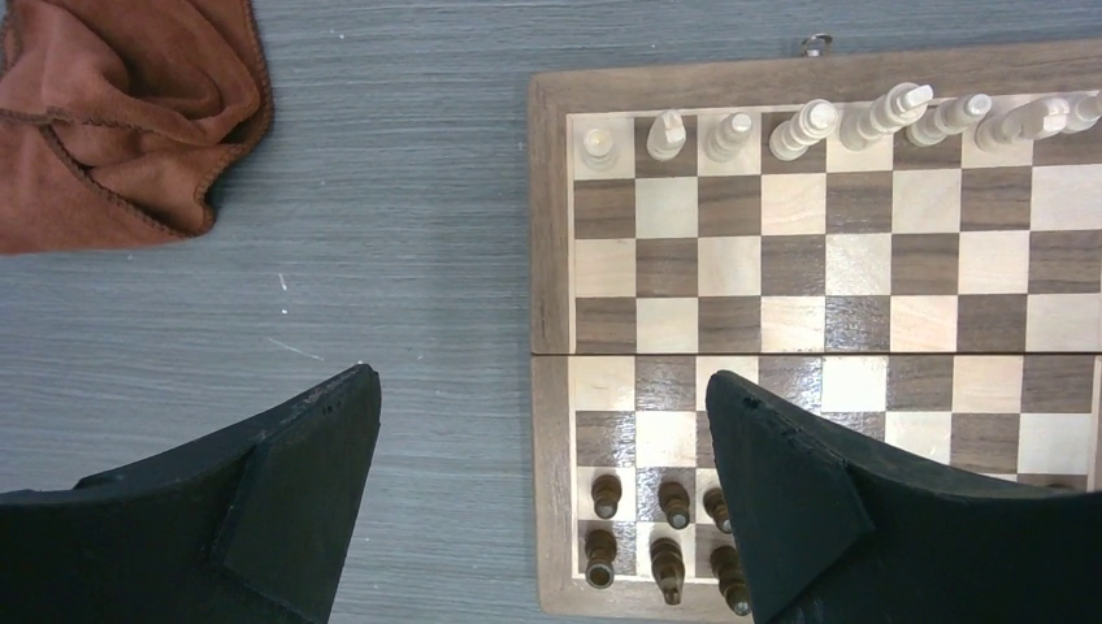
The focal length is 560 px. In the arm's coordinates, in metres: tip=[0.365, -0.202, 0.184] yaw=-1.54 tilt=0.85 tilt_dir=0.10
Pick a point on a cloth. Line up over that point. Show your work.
Cloth: at (124, 98)
Spot straight below the gripper: (569, 344)
Gap right in the picture: about -0.207 m
Gap up in the picture: about 0.117 m
Picture right, in the arm's axes = (cos(yaw), sin(yaw)) = (cos(-1.54), sin(-1.54)) = (0.031, -1.000)
Picture up, in the arm's axes = (-sin(yaw), cos(yaw)) = (1.000, 0.031)
Move = gap right * picture right + gap up * picture up = -0.207 * (0.031, -1.000) + 0.117 * (1.000, 0.031) = (0.111, 0.211) m
New position = tip + move = (0.365, -0.202) + (0.111, 0.211) = (0.476, 0.009) m
Distance to move = sqrt(0.111^2 + 0.211^2) = 0.238 m
Lined up already (within 0.02 m)? 0.238 >= 0.02, so no
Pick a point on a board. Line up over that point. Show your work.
Board: at (873, 276)
Spot straight below the gripper: (569, 344)
Gap right in the picture: about 0.148 m
Gap up in the picture: about 0.034 m
Picture right, in the arm's axes = (cos(yaw), sin(yaw)) = (cos(-1.54), sin(-1.54)) = (0.031, -1.000)
Picture up, in the arm's axes = (-sin(yaw), cos(yaw)) = (1.000, 0.031)
Move = gap right * picture right + gap up * picture up = 0.148 * (0.031, -1.000) + 0.034 * (1.000, 0.031) = (0.039, -0.147) m
New position = tip + move = (0.365, -0.202) + (0.039, -0.147) = (0.404, -0.349) m
Distance to move = sqrt(0.039^2 + (-0.147)^2) = 0.152 m
Lined up already (within 0.02 m)? 0.152 >= 0.02, so no
